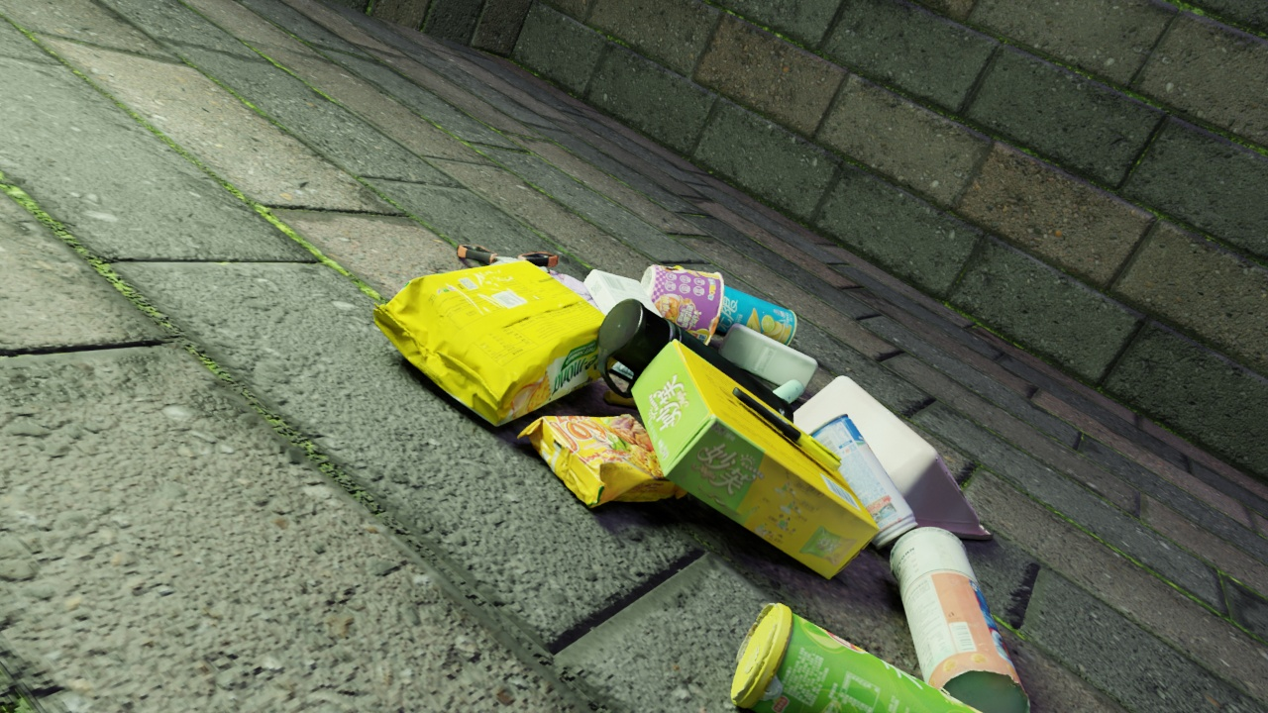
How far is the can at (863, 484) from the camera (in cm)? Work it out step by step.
Edges: (832, 418), (899, 537)
Actual size parallel to the image plane ≈ 14.0 cm
Size in the image = sqrt((899 - 832)^2 + (537 - 418)^2) = 137 px
Focal length ≈ 910 px
Distance = focal length * actual size / size in the image = 910 * 14.0 / 137 = 93.0 cm
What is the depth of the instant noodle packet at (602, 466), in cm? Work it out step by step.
Edges: (520, 433), (684, 494)
Actual size parallel to the image plane ≈ 15.1 cm
Size in the image = sqrt((684 - 520)^2 + (494 - 433)^2) = 175 px
Distance = focal length * actual size / size in the image = 910 * 15.1 / 175 = 78.5 cm
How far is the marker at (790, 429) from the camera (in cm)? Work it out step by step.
Edges: (733, 390), (838, 468)
Actual size parallel to the image plane ≈ 11.8 cm
Size in the image = sqrt((838 - 733)^2 + (468 - 390)^2) = 131 px
Distance = focal length * actual size / size in the image = 910 * 11.8 / 131 = 82.0 cm
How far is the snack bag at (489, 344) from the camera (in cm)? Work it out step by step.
Edges: (373, 317), (604, 317)
Actual size parallel to the image plane ≈ 22.1 cm
Size in the image = 604 - 373 = 231 px
Distance = focal length * actual size / size in the image = 910 * 22.1 / 231 = 87.1 cm
